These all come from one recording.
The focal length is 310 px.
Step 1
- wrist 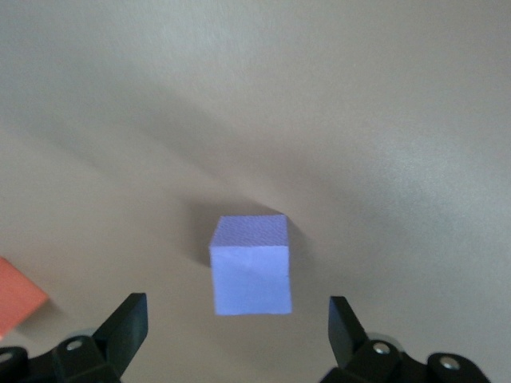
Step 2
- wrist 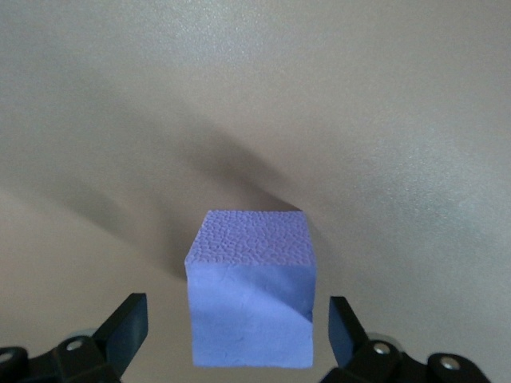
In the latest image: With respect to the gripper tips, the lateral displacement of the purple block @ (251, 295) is seven millimetres to the right.
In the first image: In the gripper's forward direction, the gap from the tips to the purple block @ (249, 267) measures seventy millimetres.
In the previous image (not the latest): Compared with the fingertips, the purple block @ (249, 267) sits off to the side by four millimetres to the right.
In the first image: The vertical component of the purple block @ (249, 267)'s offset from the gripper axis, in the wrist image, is one millimetre up.
